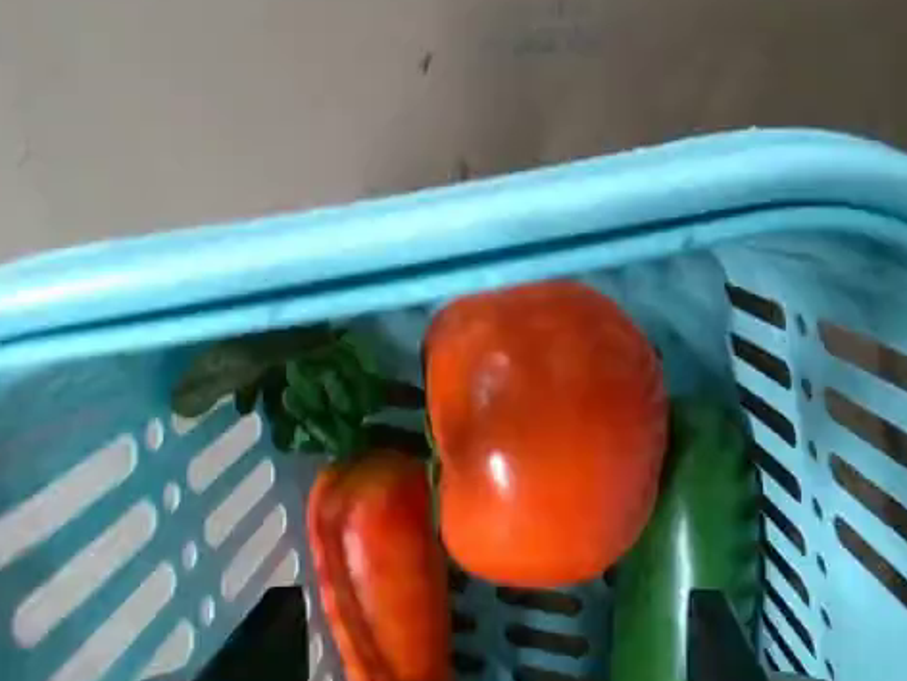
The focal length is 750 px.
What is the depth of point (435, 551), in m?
0.241
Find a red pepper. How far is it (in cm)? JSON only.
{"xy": [381, 580], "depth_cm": 23.1}
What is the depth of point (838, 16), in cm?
23.5
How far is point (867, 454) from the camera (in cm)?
16.2
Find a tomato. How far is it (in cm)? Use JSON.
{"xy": [544, 437], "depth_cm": 18.9}
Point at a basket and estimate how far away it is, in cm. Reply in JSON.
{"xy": [500, 220], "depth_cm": 9.8}
